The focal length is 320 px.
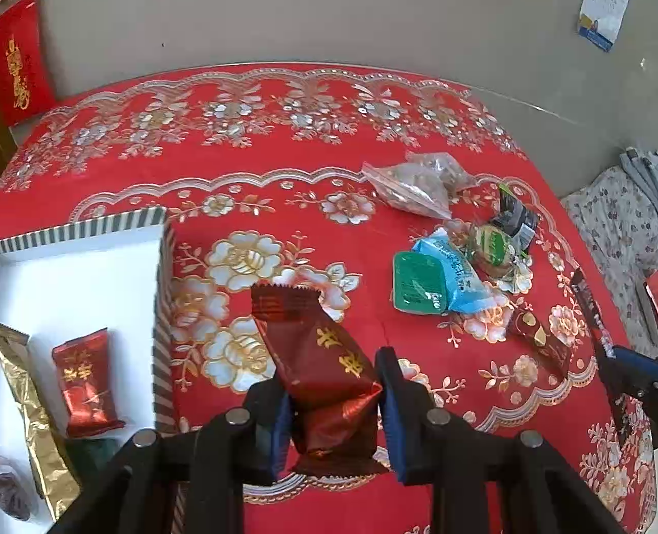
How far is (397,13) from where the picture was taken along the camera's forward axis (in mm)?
406

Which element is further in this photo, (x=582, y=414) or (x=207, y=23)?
(x=207, y=23)

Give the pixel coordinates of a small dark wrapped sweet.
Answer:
(6, 486)

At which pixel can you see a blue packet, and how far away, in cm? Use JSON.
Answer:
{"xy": [459, 267], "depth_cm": 23.7}

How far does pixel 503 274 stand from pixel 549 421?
145 millimetres

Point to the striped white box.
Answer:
[60, 272]

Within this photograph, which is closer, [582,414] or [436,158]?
[582,414]

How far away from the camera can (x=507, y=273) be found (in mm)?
262

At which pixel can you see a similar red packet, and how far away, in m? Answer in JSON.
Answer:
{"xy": [86, 384], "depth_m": 0.147}

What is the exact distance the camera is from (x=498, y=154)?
0.40 meters

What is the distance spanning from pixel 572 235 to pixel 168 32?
69.3 cm

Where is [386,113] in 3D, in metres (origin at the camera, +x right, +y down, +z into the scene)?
(0.081, -0.217, 0.401)

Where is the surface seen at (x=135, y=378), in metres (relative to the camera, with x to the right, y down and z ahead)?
(-0.133, 0.075, 0.175)

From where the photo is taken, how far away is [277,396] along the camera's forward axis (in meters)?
0.09

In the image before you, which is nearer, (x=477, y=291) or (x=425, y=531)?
(x=425, y=531)

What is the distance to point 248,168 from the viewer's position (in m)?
0.30

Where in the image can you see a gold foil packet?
(32,415)

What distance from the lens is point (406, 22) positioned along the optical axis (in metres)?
0.42

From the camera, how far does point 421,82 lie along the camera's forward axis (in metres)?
0.49

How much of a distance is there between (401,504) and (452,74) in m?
0.70

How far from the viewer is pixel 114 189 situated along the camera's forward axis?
10.38 inches

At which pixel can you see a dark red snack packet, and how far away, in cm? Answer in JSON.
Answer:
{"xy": [321, 364], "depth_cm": 9.2}

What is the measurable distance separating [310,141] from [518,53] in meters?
0.56
